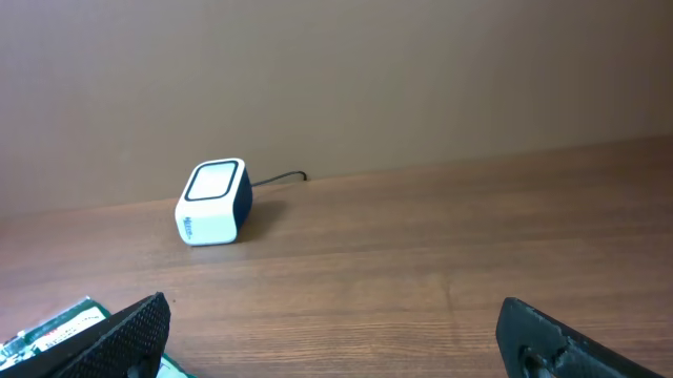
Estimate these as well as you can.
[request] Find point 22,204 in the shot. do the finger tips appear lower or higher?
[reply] lower
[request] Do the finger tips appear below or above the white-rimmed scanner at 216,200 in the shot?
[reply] below
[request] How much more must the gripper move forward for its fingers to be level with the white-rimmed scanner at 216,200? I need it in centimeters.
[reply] about 35.7 cm
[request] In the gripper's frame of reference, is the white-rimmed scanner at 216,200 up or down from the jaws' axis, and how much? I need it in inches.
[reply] 5.7 in down
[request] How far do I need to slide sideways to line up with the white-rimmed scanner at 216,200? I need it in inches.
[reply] 6.6 in left
